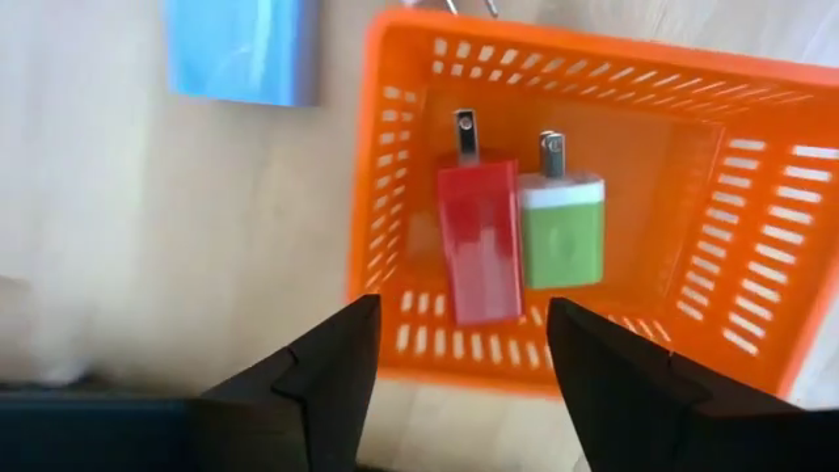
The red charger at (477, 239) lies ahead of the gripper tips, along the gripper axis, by 3.6 cm.
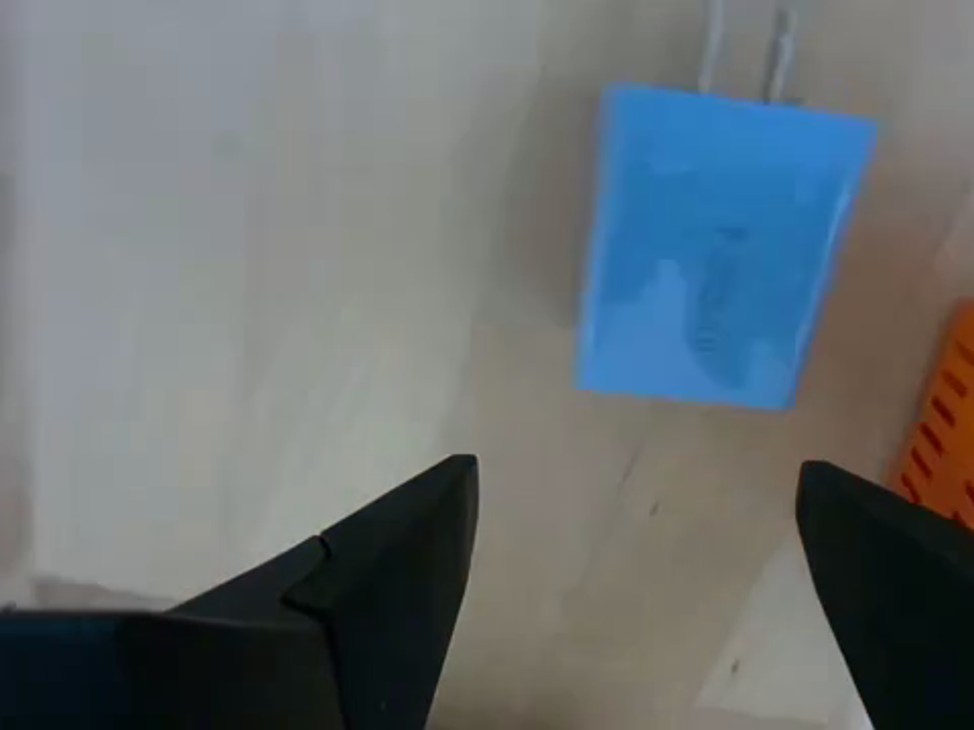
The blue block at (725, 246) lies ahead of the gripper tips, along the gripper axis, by 1.8 cm.
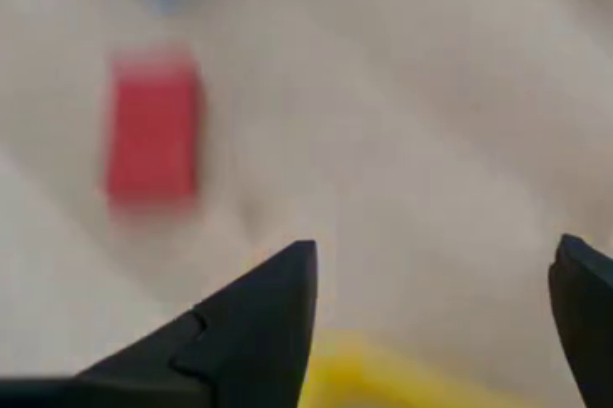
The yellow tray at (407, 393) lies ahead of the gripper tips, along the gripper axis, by 7.0 cm.
